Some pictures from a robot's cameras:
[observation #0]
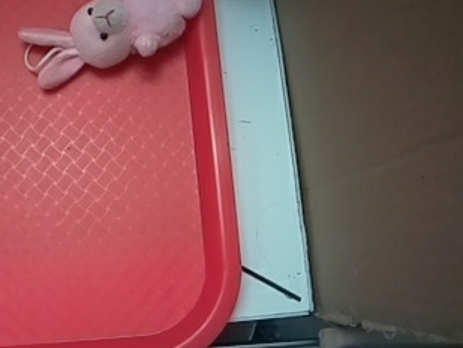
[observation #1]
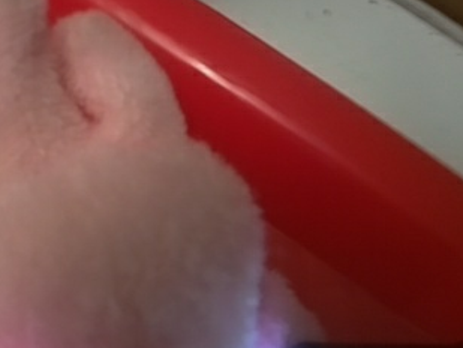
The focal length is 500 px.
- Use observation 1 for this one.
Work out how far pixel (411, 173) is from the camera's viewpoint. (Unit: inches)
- 3.2 inches
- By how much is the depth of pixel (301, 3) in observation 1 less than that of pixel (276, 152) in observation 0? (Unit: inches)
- 8.0 inches
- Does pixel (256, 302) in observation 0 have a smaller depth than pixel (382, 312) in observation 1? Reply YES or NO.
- NO
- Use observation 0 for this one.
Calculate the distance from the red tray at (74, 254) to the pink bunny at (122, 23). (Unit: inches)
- 5.2 inches
